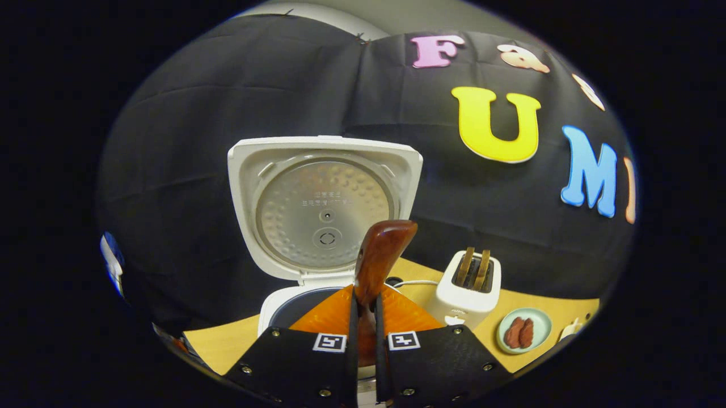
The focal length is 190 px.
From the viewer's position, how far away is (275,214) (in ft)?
0.62

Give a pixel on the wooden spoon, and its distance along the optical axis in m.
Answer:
(380, 260), 0.094 m

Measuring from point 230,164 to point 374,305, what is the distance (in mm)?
189

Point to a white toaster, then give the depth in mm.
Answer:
(468, 294), 234 mm

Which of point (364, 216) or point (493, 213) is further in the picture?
point (493, 213)

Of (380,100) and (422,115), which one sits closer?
(422,115)

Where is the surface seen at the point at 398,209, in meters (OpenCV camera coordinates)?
(0.046, 0.004, 0.246)

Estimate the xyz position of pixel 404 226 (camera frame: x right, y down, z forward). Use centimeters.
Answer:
(2.0, 1.1, 9.0)

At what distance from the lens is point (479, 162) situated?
485mm

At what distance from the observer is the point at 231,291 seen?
64.0 centimetres

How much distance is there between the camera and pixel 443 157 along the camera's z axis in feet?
1.81

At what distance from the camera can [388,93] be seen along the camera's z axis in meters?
0.59

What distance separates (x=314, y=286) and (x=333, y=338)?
203mm

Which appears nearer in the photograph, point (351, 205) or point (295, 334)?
point (295, 334)

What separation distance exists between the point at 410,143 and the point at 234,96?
2.821ft

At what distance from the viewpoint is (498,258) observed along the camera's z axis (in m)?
0.48

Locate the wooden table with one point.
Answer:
[226, 345]

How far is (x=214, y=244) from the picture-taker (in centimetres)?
62.3

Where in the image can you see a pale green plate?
(522, 332)

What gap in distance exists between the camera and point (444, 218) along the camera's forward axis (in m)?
0.59
